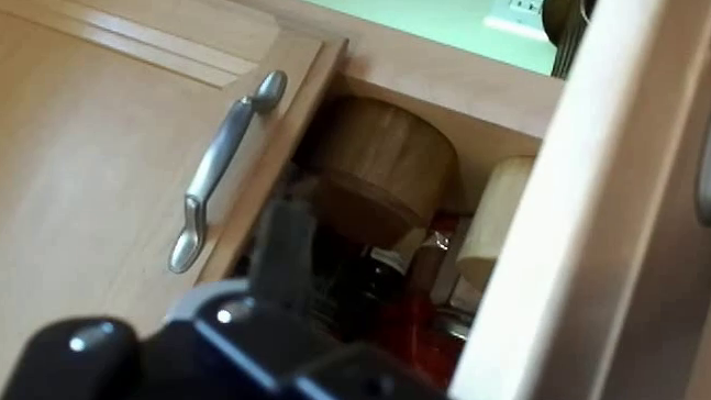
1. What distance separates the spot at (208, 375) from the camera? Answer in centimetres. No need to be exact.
11
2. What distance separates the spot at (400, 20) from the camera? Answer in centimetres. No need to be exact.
86
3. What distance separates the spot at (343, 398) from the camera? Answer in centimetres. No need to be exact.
9
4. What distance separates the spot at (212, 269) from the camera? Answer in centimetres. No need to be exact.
42
